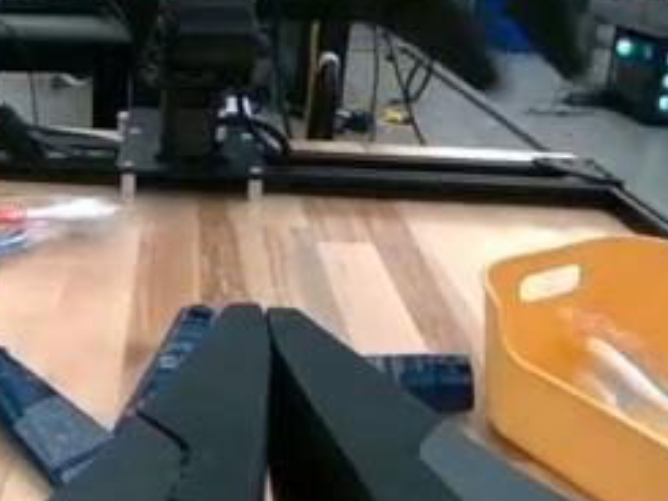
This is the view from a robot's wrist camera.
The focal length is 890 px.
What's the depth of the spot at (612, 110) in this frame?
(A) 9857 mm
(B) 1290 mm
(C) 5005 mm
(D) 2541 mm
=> C
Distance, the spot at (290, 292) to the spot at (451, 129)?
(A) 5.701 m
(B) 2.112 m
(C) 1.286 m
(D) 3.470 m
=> D
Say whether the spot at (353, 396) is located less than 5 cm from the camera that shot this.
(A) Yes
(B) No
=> B
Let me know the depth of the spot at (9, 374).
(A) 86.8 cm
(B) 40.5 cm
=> B
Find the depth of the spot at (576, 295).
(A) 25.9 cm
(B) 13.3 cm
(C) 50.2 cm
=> C
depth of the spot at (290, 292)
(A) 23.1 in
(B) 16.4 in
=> A
